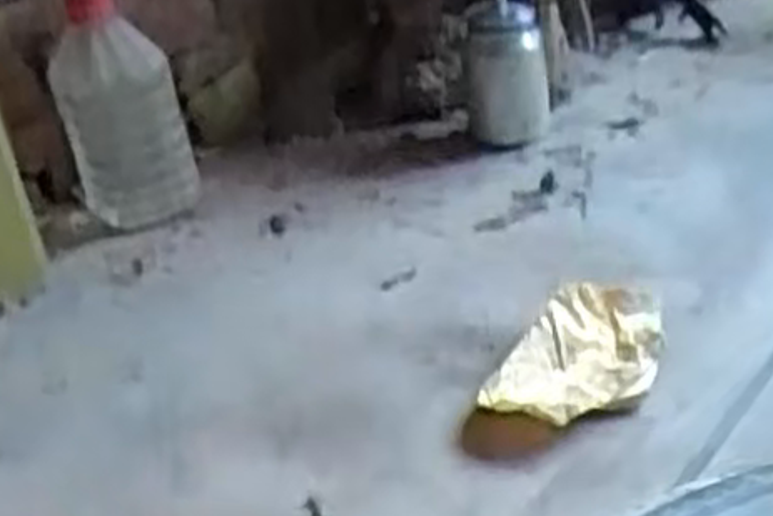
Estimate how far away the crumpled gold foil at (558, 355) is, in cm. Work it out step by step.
Endpoints: (483, 381), (655, 381)
Physical size ≈ 15.7 cm
Size in pixels = 655 − 483 = 172 px
Focal length ≈ 1310 px
Depth = focal length × physical size / size in pixels = 1310 × 15.7 / 172 = 119.6 cm
